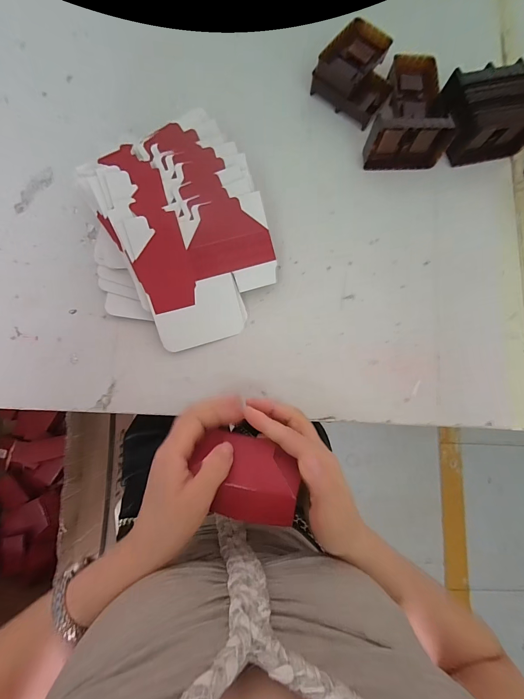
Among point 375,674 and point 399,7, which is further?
point 399,7

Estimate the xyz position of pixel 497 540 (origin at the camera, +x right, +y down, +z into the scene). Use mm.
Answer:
(797, 648, 1074)

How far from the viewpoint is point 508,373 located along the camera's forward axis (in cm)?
38.0

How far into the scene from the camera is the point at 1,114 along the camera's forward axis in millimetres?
389

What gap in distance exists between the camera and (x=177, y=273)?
1.127 feet

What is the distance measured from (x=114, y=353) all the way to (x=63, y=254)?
133 mm

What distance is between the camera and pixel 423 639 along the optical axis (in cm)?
26.4

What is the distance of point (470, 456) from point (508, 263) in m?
0.929

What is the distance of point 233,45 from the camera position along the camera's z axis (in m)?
0.425

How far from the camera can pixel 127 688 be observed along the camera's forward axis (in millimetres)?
168

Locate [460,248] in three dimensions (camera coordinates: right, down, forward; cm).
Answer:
(25.5, -12.9, 40.6)

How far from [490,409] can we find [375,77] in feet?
1.441

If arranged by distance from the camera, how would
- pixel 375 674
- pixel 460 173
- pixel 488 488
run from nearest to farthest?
pixel 375 674, pixel 460 173, pixel 488 488

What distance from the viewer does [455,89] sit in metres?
0.384

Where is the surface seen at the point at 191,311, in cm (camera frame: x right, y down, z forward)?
(-7.8, -4.3, 35.3)

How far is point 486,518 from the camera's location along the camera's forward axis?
3.553ft

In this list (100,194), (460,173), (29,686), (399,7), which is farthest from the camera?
(399,7)

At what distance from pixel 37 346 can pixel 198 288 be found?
192mm

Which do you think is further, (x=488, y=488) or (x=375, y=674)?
(x=488, y=488)

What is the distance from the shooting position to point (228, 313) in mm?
363

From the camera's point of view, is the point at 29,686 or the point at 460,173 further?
the point at 460,173

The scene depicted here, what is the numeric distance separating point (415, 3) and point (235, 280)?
0.513 meters

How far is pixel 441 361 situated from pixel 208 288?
287mm
